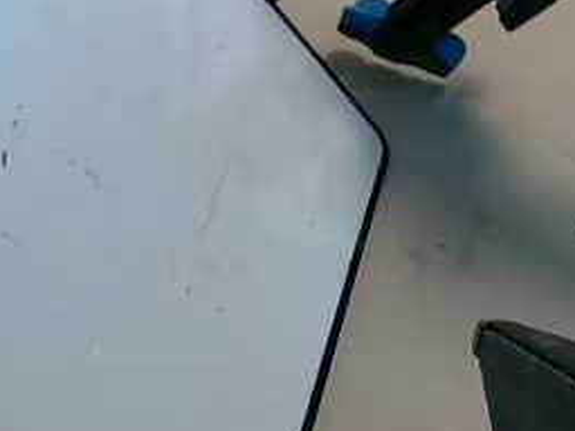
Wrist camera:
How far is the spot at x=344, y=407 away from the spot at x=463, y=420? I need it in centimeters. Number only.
4.2
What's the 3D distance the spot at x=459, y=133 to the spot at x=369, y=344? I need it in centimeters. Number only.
17.7
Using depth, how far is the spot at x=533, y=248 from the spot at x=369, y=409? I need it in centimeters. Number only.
13.6
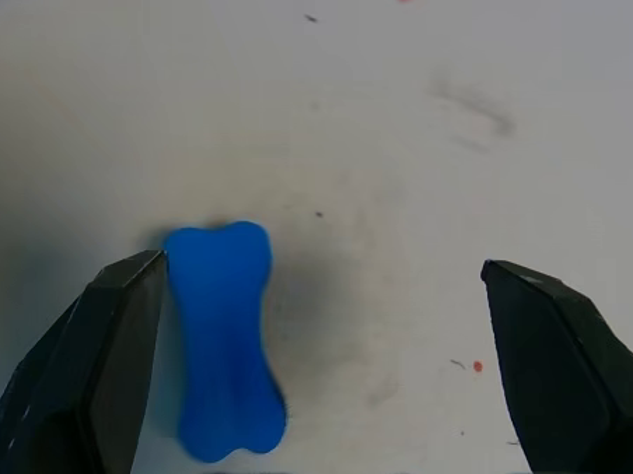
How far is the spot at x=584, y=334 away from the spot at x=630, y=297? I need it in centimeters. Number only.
9.8
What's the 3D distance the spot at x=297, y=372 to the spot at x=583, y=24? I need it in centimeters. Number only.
15.6
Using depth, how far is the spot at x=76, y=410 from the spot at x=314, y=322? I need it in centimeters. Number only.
9.7
